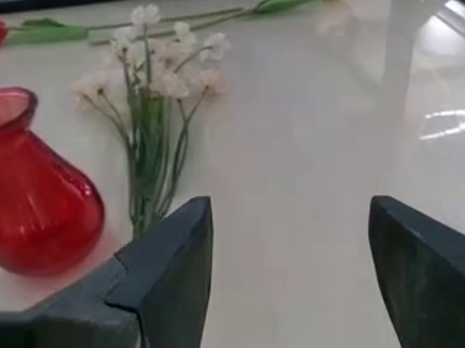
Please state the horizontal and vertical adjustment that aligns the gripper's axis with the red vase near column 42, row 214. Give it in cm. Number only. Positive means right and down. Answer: -12, 7
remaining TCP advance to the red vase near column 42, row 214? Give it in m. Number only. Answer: 0.12
